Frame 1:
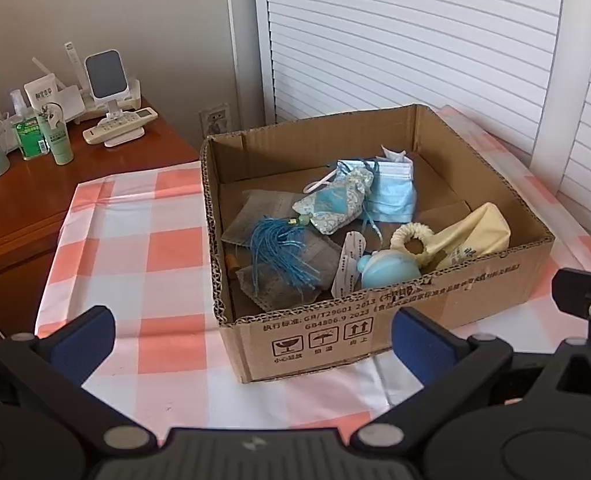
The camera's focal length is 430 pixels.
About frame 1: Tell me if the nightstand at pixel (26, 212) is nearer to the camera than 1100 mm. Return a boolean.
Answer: true
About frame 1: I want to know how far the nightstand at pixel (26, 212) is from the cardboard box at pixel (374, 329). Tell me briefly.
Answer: It comes to 533 mm.
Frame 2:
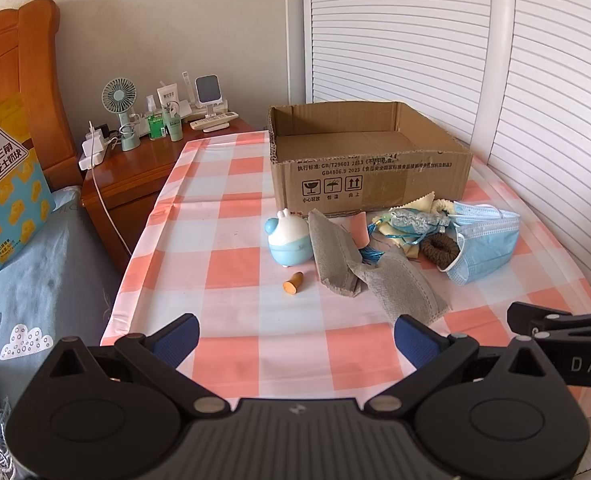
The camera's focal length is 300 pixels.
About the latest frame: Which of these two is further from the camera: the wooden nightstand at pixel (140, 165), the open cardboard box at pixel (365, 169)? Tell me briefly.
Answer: The wooden nightstand, it's more distant.
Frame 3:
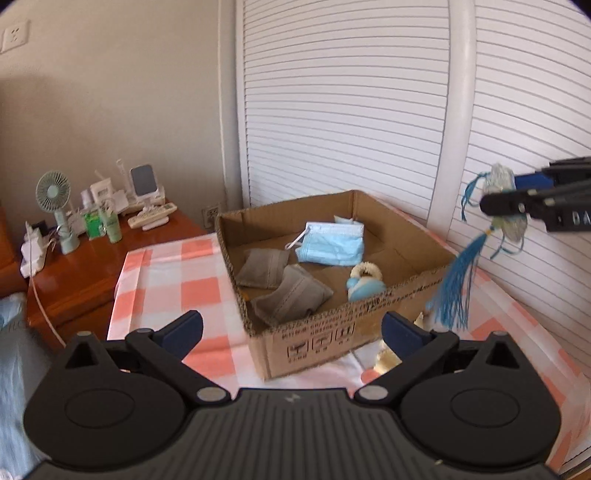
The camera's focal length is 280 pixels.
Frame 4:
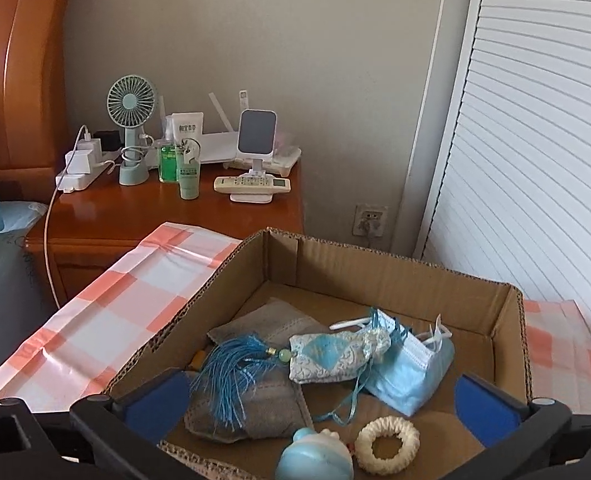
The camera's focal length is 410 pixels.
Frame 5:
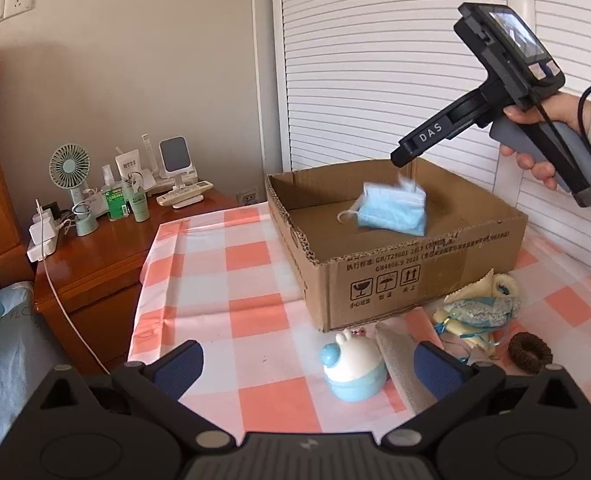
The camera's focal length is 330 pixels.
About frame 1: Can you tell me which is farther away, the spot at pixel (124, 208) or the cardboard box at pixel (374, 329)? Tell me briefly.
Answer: The spot at pixel (124, 208), by depth.
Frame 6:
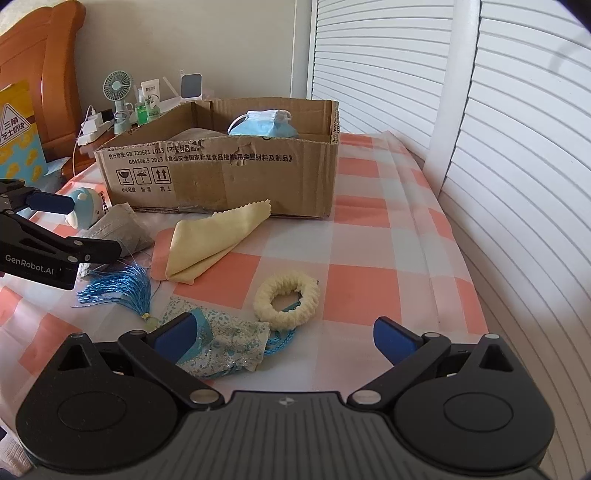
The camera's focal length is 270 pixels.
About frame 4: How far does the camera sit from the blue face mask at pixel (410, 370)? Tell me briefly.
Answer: 272 mm, roughly.
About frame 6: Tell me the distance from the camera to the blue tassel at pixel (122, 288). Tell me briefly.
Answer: Roughly 191 mm.
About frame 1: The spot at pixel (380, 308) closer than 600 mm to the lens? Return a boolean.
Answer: true
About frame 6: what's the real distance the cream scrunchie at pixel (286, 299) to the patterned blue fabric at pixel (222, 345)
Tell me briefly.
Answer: Somewhere around 61 mm.
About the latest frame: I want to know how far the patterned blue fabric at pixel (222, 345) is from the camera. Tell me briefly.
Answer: About 147 mm.
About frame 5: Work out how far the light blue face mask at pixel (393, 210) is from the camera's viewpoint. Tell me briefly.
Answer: Roughly 399 mm.
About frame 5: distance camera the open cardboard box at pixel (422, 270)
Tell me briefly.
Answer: Roughly 276 mm from the viewpoint.
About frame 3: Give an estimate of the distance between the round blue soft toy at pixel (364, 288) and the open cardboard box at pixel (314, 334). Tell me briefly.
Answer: approx 82 mm
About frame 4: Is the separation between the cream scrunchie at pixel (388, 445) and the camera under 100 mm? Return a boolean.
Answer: false
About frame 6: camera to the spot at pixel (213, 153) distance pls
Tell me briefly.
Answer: Close to 221 mm.
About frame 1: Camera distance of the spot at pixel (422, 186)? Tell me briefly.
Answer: 444 mm or so.
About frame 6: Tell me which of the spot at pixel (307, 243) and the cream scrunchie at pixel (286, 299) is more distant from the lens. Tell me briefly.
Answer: The spot at pixel (307, 243), I'd say.
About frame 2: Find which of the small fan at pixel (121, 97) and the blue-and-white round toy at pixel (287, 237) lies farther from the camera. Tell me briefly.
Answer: The small fan sits farther back.
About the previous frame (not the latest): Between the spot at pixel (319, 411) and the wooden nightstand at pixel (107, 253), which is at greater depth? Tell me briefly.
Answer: The wooden nightstand at pixel (107, 253) is farther.
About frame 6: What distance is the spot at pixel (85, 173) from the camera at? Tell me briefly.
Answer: About 352 mm.
